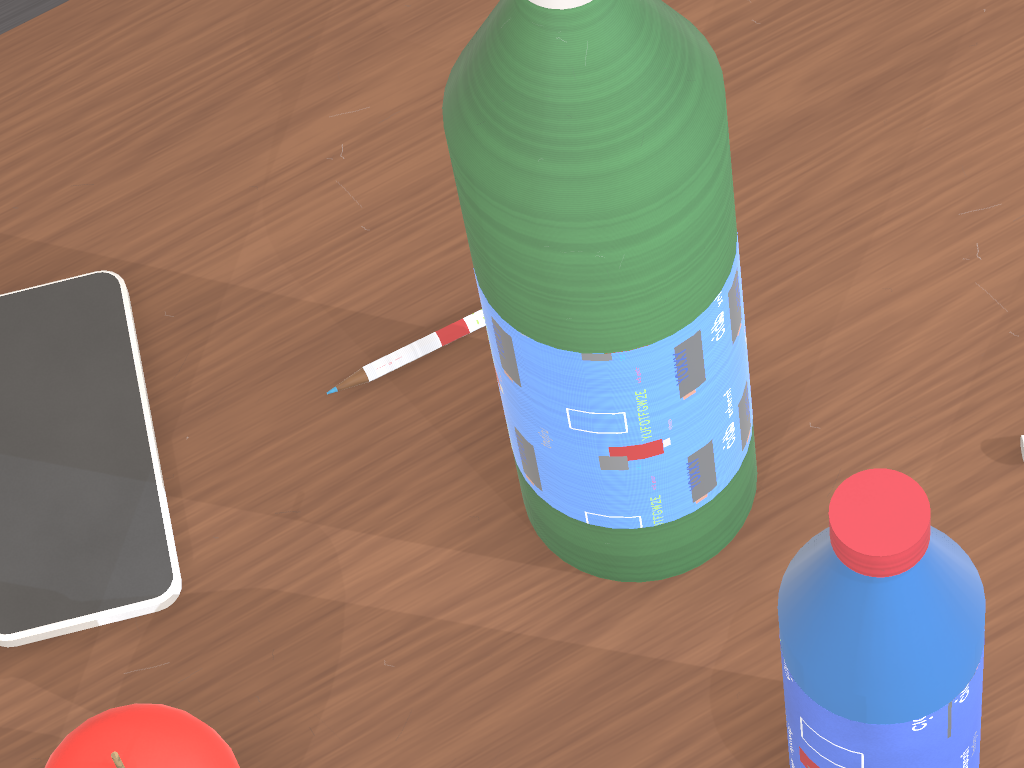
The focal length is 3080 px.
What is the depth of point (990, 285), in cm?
117.8
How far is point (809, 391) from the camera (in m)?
1.162
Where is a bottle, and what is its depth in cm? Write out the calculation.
Pixel: (882, 636)
Endpoints: (778, 618), (984, 618)
Size in pixels = 984 - 778 = 206 px
Physical size ≈ 6.3 cm
Distance = focal length · physical size / size in pixels = 3080 · 6.3 / 206 = 94.2 cm
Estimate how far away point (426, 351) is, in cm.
118.5
